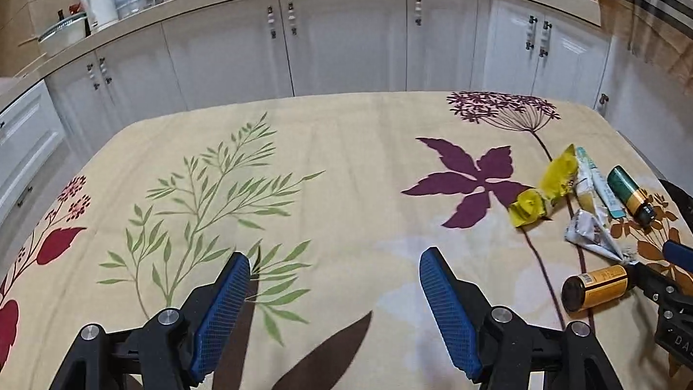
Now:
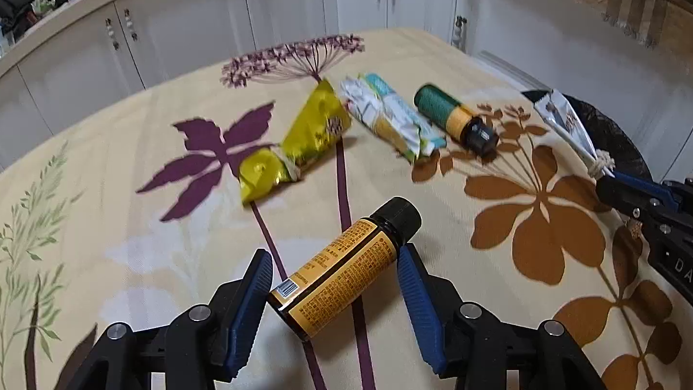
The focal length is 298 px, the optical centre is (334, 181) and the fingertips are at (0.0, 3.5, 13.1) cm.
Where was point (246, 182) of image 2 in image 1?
[523, 212]
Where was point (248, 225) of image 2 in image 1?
[523, 245]
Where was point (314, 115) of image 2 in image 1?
[561, 170]
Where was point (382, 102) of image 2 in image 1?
[591, 173]
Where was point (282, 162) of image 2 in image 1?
[543, 201]
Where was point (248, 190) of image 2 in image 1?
[524, 218]
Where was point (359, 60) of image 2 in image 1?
[560, 128]
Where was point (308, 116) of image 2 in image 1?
[557, 169]
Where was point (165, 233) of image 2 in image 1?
[450, 238]
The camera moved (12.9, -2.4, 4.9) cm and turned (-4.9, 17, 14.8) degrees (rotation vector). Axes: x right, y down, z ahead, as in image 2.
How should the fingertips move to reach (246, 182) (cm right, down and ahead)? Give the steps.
Match in image 1: (523, 212)
Lens distortion: too large to triangulate
Depth ≈ 16.9 cm
Right of the camera ≈ -5.2 cm
Down from the camera ≈ 0.1 cm
From the fingertips = (right, down, depth) - fingertips = (-5.2, 0.1, 16.9) - (0.0, 3.5, 13.1) = (-5.2, -3.4, 3.8) cm
Between the fingers? no
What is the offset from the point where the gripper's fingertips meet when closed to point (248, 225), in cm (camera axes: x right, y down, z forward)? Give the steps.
Match in image 1: (523, 245)
Lens distortion: too large to triangulate
Depth ≈ 16.1 cm
Right of the camera ≈ -4.8 cm
Down from the camera ≈ 2.5 cm
From the fingertips = (right, down, depth) - fingertips = (-4.8, 2.5, 16.1) - (0.0, 3.5, 13.1) = (-4.8, -1.0, 3.0) cm
Between the fingers? no
